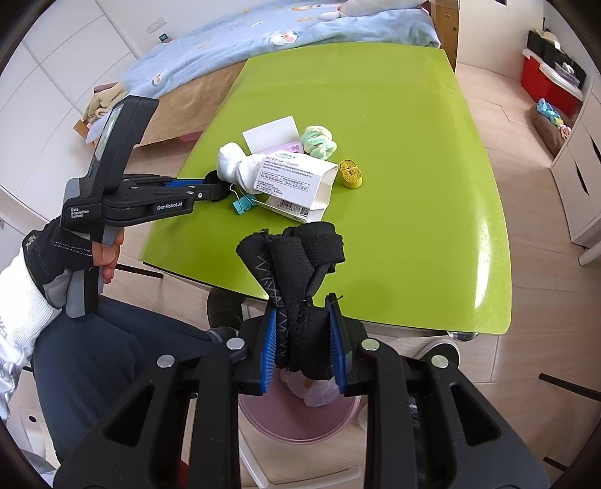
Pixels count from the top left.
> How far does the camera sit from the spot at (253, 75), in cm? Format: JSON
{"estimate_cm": 40.4}
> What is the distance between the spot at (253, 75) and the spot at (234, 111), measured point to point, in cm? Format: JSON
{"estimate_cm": 14.9}
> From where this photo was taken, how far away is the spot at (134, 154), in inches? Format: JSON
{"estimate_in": 49.7}
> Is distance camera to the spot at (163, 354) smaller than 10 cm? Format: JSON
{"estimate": false}
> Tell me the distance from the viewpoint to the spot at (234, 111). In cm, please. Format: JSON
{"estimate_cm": 34.9}
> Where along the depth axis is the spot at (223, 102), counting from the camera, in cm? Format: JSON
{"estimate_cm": 39.9}
